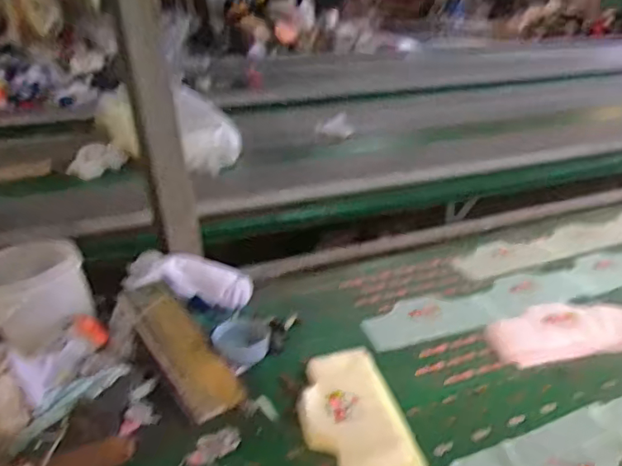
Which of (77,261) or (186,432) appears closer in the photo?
(186,432)

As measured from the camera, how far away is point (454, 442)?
2.900ft

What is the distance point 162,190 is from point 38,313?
1.283ft

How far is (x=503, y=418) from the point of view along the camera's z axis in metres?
0.926

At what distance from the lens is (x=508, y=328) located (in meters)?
1.172

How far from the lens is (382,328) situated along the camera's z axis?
1.253m

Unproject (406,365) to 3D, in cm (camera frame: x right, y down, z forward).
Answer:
(20.0, 27.9, 110.4)

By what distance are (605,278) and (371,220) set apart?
114.1 centimetres

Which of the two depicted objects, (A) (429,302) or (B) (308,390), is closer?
(B) (308,390)

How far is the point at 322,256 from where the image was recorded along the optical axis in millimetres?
1650

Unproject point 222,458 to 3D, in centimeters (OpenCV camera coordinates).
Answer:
(-14.7, 38.0, 89.7)

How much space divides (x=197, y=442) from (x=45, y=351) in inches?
15.54

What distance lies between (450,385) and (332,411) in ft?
0.864

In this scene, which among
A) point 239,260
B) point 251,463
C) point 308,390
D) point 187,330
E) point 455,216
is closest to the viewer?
point 251,463

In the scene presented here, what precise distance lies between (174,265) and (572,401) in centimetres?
95.1

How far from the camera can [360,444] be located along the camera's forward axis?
864 mm

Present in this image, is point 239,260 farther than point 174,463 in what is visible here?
Yes

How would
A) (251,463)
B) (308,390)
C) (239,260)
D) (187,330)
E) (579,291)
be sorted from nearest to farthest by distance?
(251,463)
(308,390)
(187,330)
(579,291)
(239,260)

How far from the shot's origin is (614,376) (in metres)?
1.002

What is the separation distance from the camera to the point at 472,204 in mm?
2478

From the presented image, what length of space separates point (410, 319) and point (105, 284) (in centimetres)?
80.9

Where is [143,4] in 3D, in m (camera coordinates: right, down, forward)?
(-0.345, -0.472, 1.315)

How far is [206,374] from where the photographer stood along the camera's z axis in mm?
1099
